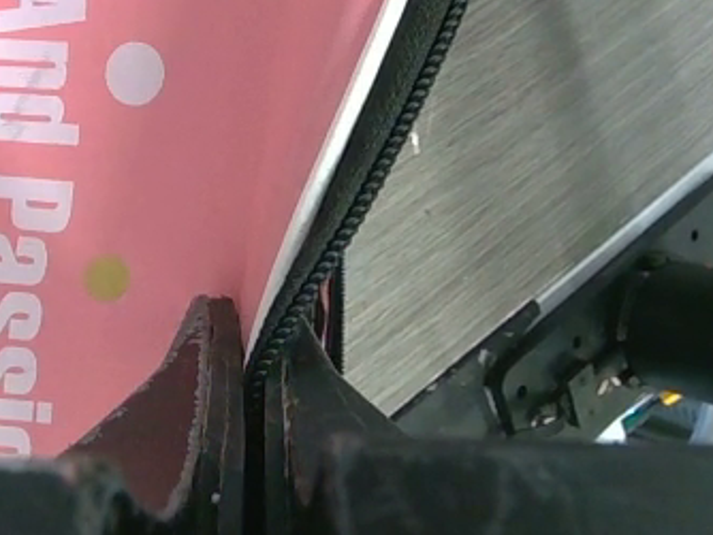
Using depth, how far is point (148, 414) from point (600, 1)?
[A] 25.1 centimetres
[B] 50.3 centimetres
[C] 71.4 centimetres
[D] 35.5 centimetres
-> D
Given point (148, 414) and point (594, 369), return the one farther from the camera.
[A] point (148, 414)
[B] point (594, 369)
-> B
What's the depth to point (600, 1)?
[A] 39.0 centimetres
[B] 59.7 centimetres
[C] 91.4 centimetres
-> A
